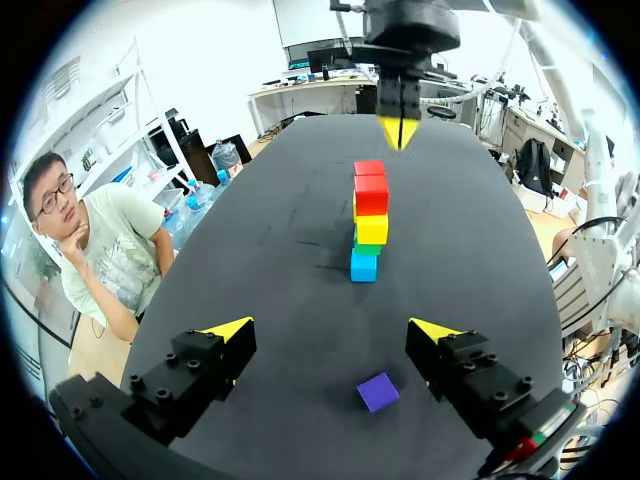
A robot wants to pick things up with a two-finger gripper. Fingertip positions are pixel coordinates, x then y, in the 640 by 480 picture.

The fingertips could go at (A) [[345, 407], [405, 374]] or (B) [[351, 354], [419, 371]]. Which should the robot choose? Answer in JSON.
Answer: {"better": "A", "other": "slips"}

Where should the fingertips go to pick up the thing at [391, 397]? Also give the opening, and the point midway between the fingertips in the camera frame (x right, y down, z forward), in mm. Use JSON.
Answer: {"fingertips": [[353, 404], [399, 379]], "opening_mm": 53, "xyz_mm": [47, 147, 168]}

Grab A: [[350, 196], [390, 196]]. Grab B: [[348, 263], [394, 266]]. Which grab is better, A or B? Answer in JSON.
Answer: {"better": "A", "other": "misses"}

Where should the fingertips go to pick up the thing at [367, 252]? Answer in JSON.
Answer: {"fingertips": [[345, 205], [396, 206]]}

